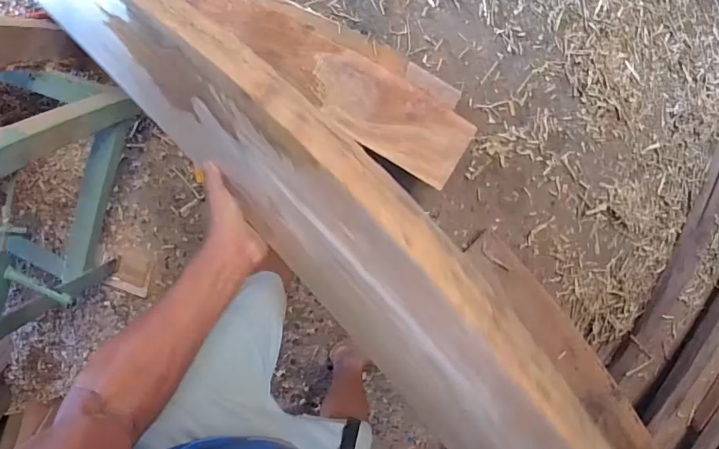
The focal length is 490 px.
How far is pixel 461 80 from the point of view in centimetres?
103.6

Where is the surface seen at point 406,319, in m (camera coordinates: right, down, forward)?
(0.047, 0.089, 0.460)

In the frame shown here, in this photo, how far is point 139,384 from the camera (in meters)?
0.36

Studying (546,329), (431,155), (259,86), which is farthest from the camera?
(546,329)

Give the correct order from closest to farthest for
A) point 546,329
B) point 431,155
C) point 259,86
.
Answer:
point 259,86
point 431,155
point 546,329

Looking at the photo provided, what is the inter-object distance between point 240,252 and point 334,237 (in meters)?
0.10

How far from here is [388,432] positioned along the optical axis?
133.1 cm

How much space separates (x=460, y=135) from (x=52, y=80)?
82.8 centimetres

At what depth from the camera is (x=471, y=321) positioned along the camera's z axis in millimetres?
415

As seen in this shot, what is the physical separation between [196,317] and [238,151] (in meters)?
0.19

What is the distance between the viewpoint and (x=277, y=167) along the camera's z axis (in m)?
0.48

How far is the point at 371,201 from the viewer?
17.06 inches

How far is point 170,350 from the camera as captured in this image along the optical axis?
15.36 inches

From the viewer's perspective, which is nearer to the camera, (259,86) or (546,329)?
(259,86)

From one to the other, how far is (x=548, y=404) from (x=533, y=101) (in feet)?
2.68

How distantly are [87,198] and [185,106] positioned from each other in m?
0.48

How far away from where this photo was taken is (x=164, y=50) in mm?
502

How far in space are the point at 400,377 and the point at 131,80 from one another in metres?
0.50

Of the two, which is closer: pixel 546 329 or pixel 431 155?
pixel 431 155

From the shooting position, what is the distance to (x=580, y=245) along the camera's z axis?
115.0cm

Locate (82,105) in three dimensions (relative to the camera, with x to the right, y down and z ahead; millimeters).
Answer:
(-445, -210, 689)

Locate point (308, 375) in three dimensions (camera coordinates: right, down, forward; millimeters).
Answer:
(-132, 414, 1289)
